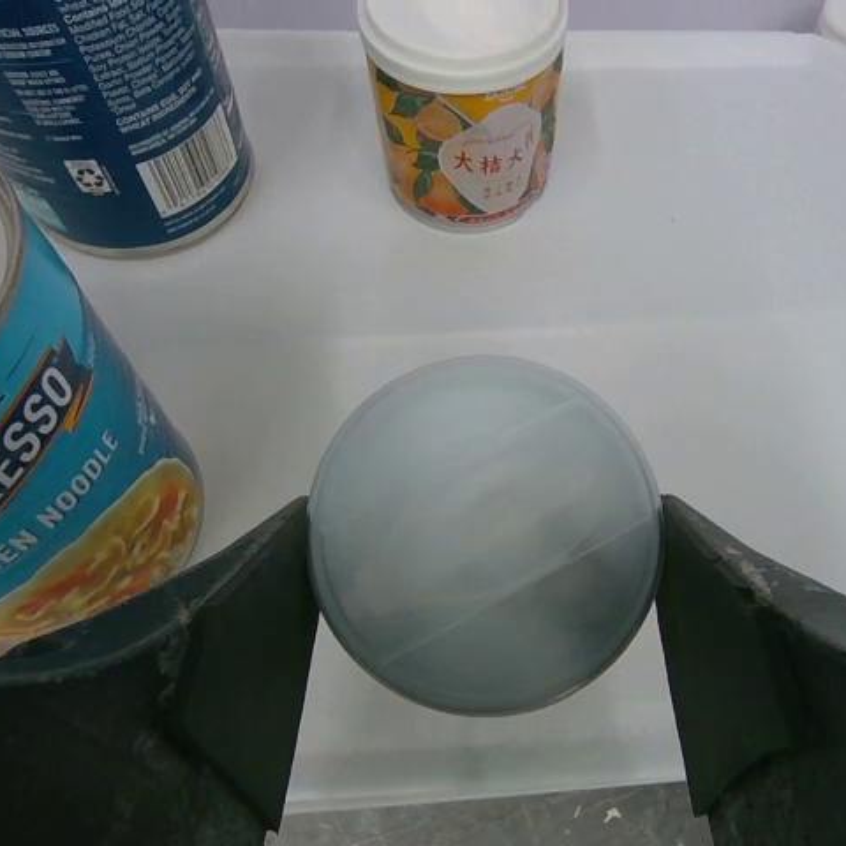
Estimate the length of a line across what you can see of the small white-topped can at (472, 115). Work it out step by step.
Physical size: about 6.2 cm
Edge pixels: (378, 115), (556, 115)
Size in the image = 556 - 378 = 178 px
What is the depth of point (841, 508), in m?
0.215
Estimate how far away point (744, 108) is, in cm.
29.4
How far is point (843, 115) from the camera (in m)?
0.293
